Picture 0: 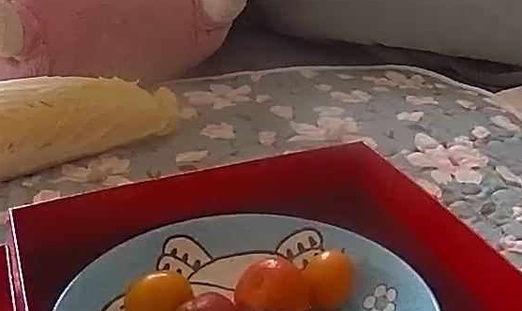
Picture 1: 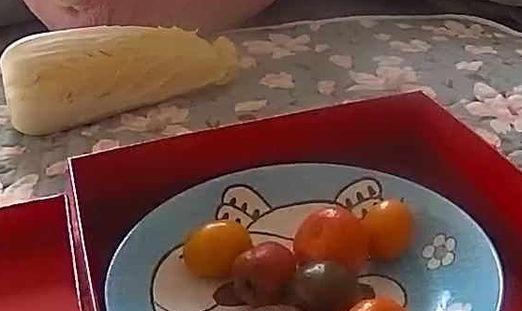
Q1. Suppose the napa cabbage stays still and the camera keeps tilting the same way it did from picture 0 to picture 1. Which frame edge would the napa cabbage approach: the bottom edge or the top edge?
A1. The top edge.

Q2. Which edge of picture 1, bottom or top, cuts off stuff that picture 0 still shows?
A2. Top.

